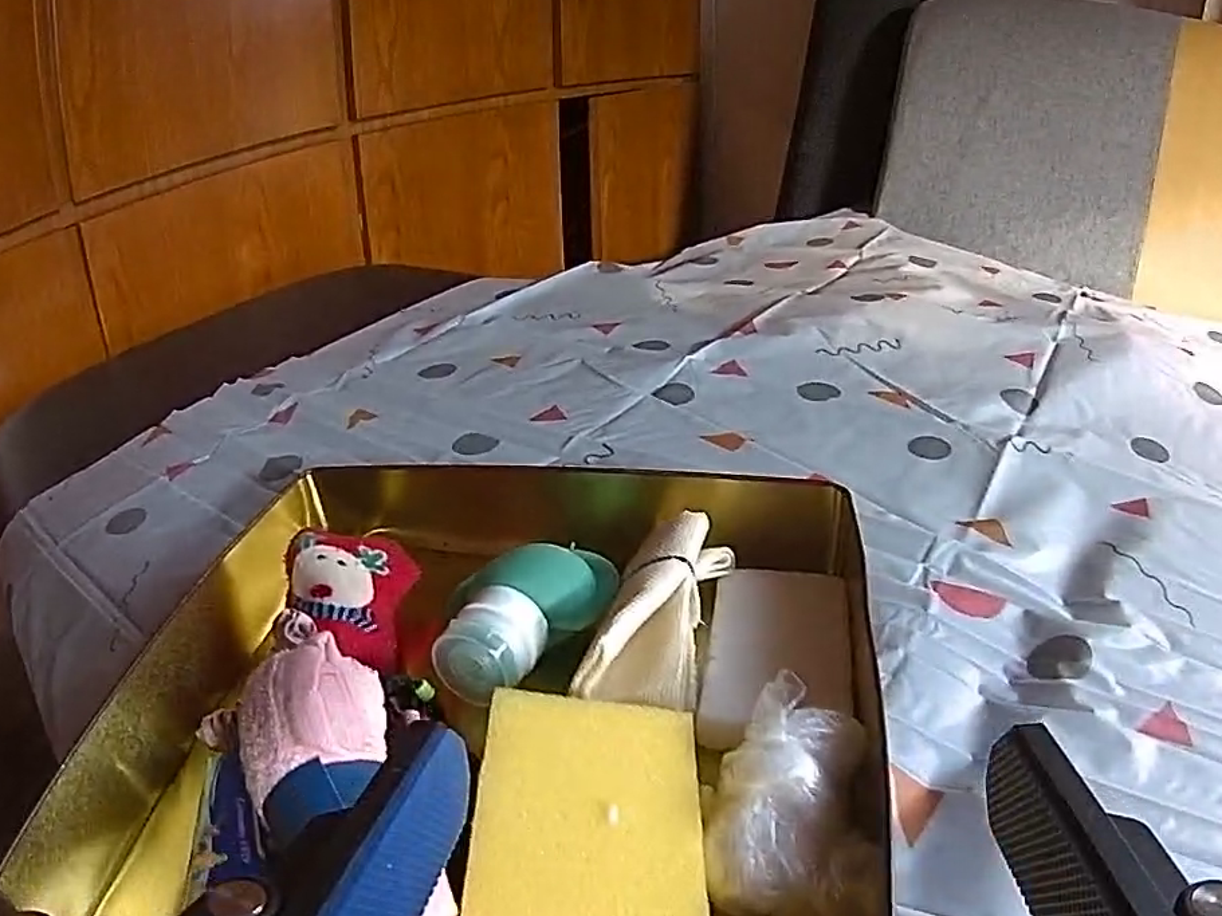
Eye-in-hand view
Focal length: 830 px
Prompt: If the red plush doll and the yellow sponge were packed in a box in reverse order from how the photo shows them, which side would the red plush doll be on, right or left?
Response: right

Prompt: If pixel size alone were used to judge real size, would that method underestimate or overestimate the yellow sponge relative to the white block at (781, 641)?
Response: overestimate

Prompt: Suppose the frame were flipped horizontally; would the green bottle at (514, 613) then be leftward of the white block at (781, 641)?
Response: no

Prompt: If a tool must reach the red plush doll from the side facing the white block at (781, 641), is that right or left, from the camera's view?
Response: right

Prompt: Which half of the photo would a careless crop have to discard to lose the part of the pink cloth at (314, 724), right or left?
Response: left

